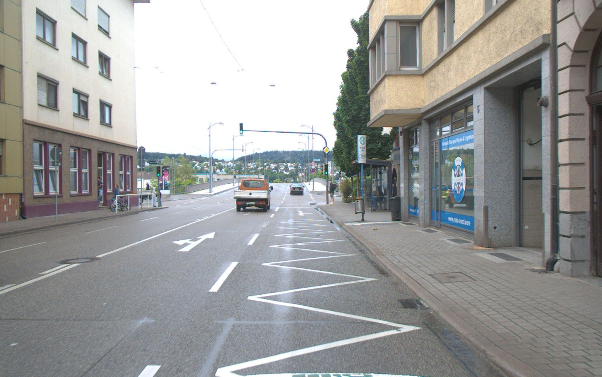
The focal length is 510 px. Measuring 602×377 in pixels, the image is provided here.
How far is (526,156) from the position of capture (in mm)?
11391

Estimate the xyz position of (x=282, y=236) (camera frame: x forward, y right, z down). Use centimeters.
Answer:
(1547, -72, 149)

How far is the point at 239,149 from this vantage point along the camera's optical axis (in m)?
67.2

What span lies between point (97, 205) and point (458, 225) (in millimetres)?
25271

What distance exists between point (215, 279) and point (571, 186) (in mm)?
5844

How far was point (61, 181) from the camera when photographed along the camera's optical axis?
2761 centimetres

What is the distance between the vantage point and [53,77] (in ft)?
87.3

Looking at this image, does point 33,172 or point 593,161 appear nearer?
point 593,161

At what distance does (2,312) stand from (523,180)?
10.1 m

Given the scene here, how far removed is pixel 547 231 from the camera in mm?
8558

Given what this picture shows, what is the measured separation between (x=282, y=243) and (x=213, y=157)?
54683 millimetres

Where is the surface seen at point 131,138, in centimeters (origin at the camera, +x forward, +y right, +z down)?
(3912, -1349, -349)

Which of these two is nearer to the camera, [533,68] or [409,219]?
[533,68]

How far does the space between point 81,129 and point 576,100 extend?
93.0ft

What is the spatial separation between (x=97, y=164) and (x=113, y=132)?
3.78m

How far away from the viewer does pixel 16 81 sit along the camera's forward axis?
23029mm

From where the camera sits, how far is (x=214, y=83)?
41.6 meters

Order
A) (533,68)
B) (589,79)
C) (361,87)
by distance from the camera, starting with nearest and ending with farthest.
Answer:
1. (589,79)
2. (533,68)
3. (361,87)

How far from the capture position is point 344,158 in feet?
135

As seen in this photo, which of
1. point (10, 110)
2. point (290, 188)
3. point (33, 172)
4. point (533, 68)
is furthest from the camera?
point (290, 188)

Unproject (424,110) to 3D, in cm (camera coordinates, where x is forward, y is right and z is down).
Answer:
(1625, 381, -230)

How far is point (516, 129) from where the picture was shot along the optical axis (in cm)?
1128

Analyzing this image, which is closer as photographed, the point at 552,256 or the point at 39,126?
the point at 552,256
